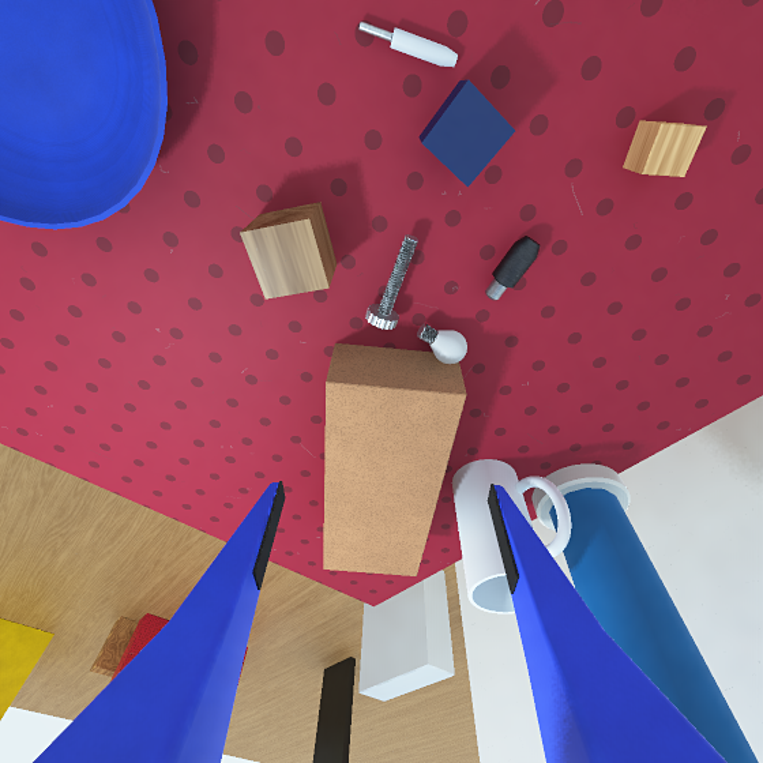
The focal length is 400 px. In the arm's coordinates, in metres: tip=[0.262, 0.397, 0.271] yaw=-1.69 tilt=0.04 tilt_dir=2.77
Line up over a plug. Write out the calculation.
Plug: at (512, 266)
Spot straight below the gripper: (391, 260)
Gap right in the picture ~ 0.080 m
Gap up in the picture ~ 0.004 m
Picture right, in the arm's axes = (cos(yaw), sin(yaw)) = (cos(-1.69), sin(-1.69)) = (-0.119, -0.993)
Picture up, in the arm's axes = (-sin(yaw), cos(yaw)) = (0.993, -0.119)
Move = gap right * picture right + gap up * picture up = 0.080 * (-0.119, -0.993) + 0.004 * (0.993, -0.119) = (-0.006, -0.080) m
Goal = tip + move = (0.262, 0.397) + (-0.006, -0.080) = (0.256, 0.317) m
Length of the move = sqrt((-0.006)**2 + (-0.080)**2) = 0.080 m
Lined up already (within 0.02 m)? 0.080 >= 0.02, so no
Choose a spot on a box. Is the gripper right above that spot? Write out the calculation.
Box: at (386, 454)
Spot straight below the gripper: (391, 260)
Gap right in the picture ~ -0.002 m
Gap up in the picture ~ -0.136 m
Picture right, in the arm's axes = (cos(yaw), sin(yaw)) = (cos(-1.69), sin(-1.69)) = (-0.119, -0.993)
Picture up, in the arm's axes = (-sin(yaw), cos(yaw)) = (0.993, -0.119)
Move = gap right * picture right + gap up * picture up = -0.002 * (-0.119, -0.993) + (-0.136) * (0.993, -0.119) = (-0.135, 0.018) m
Goal = tip + move = (0.262, 0.397) + (-0.135, 0.018) = (0.127, 0.415) m
Length of the move = sqrt((-0.135)**2 + 0.018**2) = 0.136 m
Lined up (within 0.02 m)? 0.136 >= 0.02, so no
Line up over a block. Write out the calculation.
Block: at (466, 132)
Spot straight below the gripper: (391, 260)
Gap right in the picture ~ 0.038 m
Gap up in the picture ~ 0.079 m
Picture right, in the arm's axes = (cos(yaw), sin(yaw)) = (cos(-1.69), sin(-1.69)) = (-0.119, -0.993)
Picture up, in the arm's axes = (-sin(yaw), cos(yaw)) = (0.993, -0.119)
Move = gap right * picture right + gap up * picture up = 0.038 * (-0.119, -0.993) + 0.079 * (0.993, -0.119) = (0.074, -0.047) m
Goal = tip + move = (0.262, 0.397) + (0.074, -0.047) = (0.336, 0.350) m
Length of the move = sqrt(0.074**2 + (-0.047)**2) = 0.088 m
Lined up already (within 0.02 m)? 0.088 >= 0.02, so no
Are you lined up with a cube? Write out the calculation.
Cube: at (290, 251)
Spot straight below the gripper: (391, 260)
Gap right in the picture ~ -0.060 m
Gap up in the picture ~ 0.020 m
Picture right, in the arm's axes = (cos(yaw), sin(yaw)) = (cos(-1.69), sin(-1.69)) = (-0.119, -0.993)
Picture up, in the arm's axes = (-sin(yaw), cos(yaw)) = (0.993, -0.119)
Move = gap right * picture right + gap up * picture up = -0.060 * (-0.119, -0.993) + 0.020 * (0.993, -0.119) = (0.027, 0.057) m
Goal = tip + move = (0.262, 0.397) + (0.027, 0.057) = (0.289, 0.454) m
Length of the move = sqrt(0.027**2 + 0.057**2) = 0.063 m
Lined up (within 0.02 m)? 0.063 >= 0.02, so no
